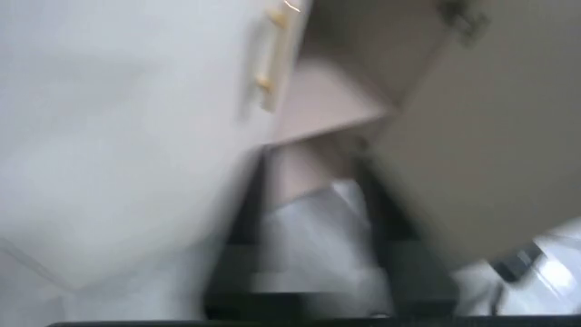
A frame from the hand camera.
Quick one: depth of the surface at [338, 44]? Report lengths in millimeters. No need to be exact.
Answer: approximately 750 millimeters
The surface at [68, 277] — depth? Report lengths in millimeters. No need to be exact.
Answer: approximately 565 millimeters
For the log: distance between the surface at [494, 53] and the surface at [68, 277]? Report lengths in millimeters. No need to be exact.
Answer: approximately 886 millimeters
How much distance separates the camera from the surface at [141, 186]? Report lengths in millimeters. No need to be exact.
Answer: approximately 442 millimeters
